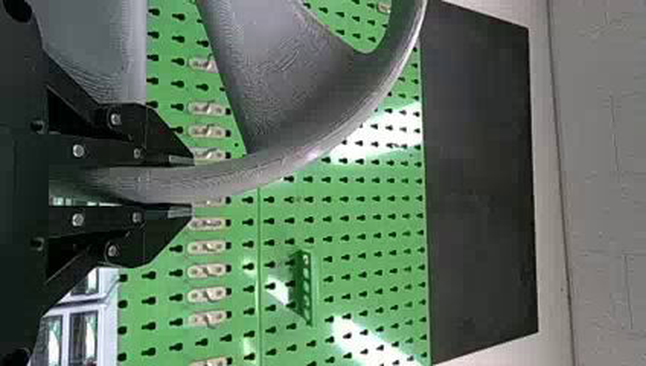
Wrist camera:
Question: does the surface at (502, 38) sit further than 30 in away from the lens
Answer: yep

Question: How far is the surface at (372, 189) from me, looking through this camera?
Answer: 0.880 m

